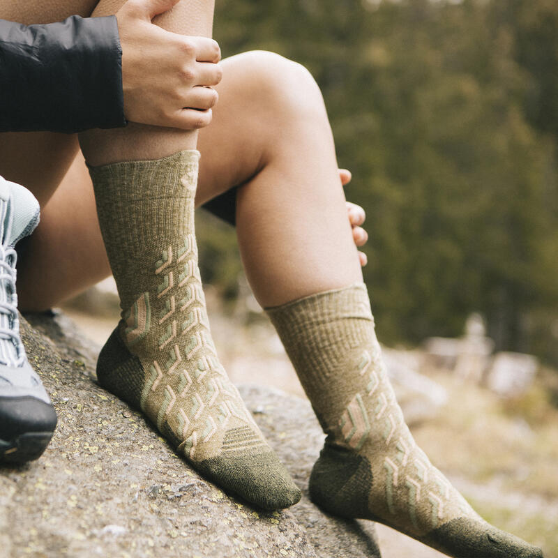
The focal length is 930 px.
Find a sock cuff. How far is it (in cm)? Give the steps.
Pixel: (148, 177)
Opposite edges: (93, 181), (196, 173)
Apparent size = √((196 − 93)² + (181 − 173)²) = 103 px
True size ≈ 10.3 cm
Distance from the camera = focal length × true size / apparent size = 930 × 10.3 / 103 = 93.0 cm
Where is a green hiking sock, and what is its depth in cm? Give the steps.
Pixel: (176, 329)
Opposite edges: (120, 164), (257, 505)
Apparent size = √((257 − 120)² + (505 − 164)²) = 367 px
True size ≈ 36.9 cm
Distance from the camera = focal length × true size / apparent size = 930 × 36.9 / 367 = 93.5 cm
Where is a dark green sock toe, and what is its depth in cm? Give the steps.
Pixel: (253, 480)
Opposite edges: (199, 463), (300, 495)
Apparent size = √((300 − 199)² + (495 − 463)²) = 106 px
True size ≈ 10.2 cm
Distance from the camera = focal length × true size / apparent size = 930 × 10.2 / 106 = 89.5 cm
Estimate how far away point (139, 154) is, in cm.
92.6
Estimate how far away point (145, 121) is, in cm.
91.5
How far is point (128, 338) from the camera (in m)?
0.969
